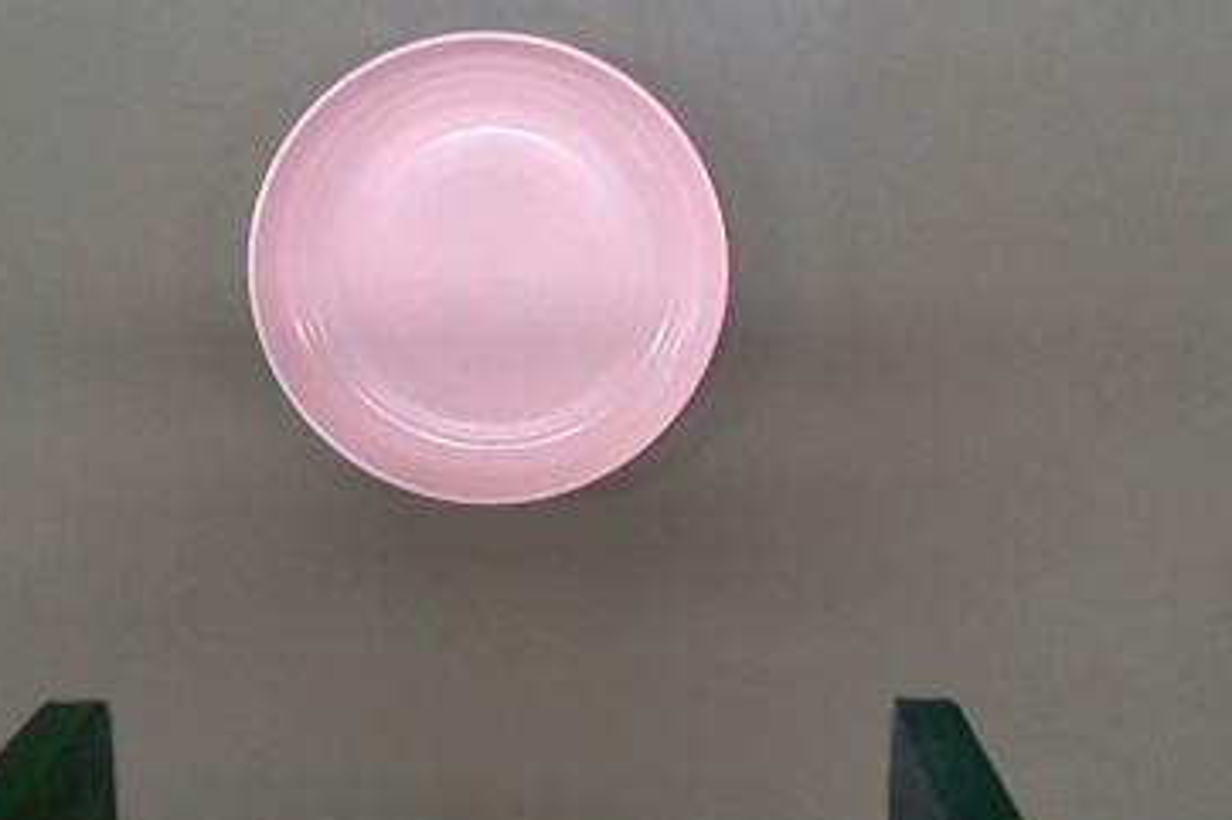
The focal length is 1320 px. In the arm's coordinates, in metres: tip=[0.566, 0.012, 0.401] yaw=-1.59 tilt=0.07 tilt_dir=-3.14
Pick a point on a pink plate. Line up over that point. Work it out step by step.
Pink plate: at (491, 253)
Going straight down, the gripper lands at: (564, 226)
Gap right in the image ~ -0.032 m
Gap up in the image ~ -0.012 m
Image right, in the arm's axes = (cos(yaw), sin(yaw)) = (cos(-1.59), sin(-1.59)) = (-0.019, -1.000)
Image up, in the arm's axes = (-sin(yaw), cos(yaw)) = (1.000, -0.019)
Move = gap right * image right + gap up * image up = -0.032 * (-0.019, -1.000) + (-0.012) * (1.000, -0.019) = (-0.011, 0.032) m
Target = tip + move = (0.566, 0.012) + (-0.011, 0.032) = (0.555, 0.044) m
Distance to move = sqrt((-0.011)**2 + 0.032**2) = 0.034 m
Lined up already (within 0.02 m)? 0.034 >= 0.02, so no
